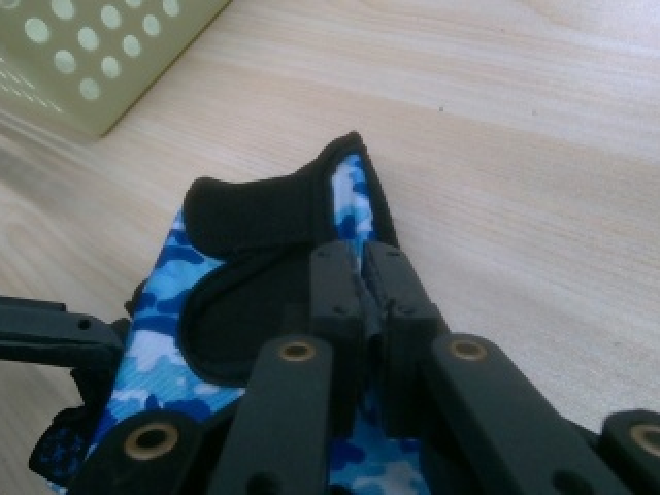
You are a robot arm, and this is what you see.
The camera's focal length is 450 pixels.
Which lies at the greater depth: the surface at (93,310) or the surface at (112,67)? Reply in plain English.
The surface at (112,67) lies farther out.
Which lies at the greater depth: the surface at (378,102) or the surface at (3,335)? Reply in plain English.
The surface at (378,102) lies farther out.
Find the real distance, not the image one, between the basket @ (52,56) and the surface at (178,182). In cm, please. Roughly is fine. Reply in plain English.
That's roughly 8 cm.
